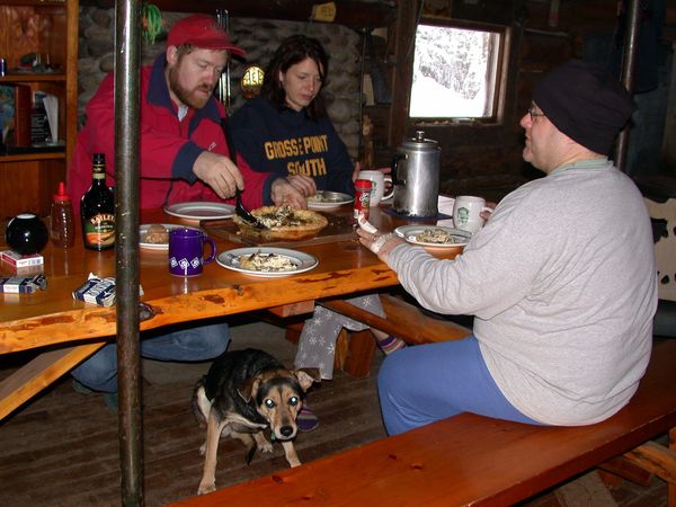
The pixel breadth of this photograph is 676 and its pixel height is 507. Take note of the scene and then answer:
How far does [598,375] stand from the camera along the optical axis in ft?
6.41

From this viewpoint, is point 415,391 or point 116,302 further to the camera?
point 415,391

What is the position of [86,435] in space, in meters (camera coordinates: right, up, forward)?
(-1.03, -0.74, 3.00)

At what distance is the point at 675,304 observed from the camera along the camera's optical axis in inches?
138

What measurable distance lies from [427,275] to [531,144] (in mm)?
461

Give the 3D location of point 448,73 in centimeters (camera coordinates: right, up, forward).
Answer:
(104, 169, 691)

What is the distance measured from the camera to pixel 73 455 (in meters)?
2.85

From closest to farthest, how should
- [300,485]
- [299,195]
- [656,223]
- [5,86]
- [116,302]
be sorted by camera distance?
[116,302], [300,485], [299,195], [656,223], [5,86]

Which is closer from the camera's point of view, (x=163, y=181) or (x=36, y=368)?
(x=36, y=368)

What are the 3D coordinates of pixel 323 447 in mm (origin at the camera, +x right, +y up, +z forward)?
(-58, -806, 3047)

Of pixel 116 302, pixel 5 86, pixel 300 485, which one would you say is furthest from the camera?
pixel 5 86

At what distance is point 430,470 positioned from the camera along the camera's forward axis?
1.88 metres

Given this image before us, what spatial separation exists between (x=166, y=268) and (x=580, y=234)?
3.68 ft

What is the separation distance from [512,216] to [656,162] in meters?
7.08

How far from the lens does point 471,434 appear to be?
2.05 metres

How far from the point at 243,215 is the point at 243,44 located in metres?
3.02

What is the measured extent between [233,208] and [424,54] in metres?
4.28

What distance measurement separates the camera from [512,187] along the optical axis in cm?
772

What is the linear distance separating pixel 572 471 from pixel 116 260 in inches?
52.5

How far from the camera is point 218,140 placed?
314cm

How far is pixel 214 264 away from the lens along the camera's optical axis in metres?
2.16

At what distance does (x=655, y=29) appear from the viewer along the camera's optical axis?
14.2 ft

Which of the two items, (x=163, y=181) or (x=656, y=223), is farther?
(x=656, y=223)
